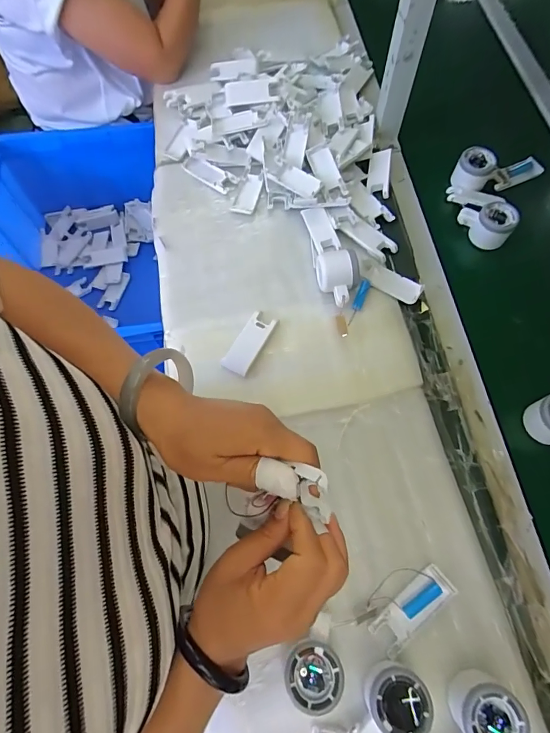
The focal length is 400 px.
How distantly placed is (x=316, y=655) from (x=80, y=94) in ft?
3.668

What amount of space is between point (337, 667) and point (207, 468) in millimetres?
289

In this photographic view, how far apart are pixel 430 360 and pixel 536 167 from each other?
0.460 m

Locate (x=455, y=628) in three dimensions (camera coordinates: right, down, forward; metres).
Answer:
(0.199, 0.288, 0.444)

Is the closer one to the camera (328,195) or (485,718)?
(485,718)

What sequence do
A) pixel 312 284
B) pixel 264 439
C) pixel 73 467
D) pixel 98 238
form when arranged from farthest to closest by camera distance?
pixel 98 238
pixel 312 284
pixel 264 439
pixel 73 467

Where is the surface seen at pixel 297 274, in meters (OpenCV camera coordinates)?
(0.036, -0.144, 0.630)

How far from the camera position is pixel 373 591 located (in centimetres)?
46.2

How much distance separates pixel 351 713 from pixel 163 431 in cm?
38.2

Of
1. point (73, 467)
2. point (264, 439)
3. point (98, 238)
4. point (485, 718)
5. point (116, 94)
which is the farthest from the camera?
point (98, 238)

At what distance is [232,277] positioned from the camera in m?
0.639

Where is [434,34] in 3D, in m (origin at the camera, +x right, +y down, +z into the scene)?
(0.370, -0.773, 0.939)

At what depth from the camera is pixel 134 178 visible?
964mm

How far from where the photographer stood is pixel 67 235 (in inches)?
40.16

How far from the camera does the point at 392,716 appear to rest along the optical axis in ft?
1.236

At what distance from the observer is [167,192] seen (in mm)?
723

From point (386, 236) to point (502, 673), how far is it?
587 mm

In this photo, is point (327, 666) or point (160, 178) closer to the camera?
point (327, 666)

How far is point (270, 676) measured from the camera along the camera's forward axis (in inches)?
16.93

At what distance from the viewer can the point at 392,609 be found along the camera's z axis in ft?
1.499

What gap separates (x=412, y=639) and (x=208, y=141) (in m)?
0.817

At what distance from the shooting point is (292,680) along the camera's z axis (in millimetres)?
394

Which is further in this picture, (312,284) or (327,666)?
(312,284)
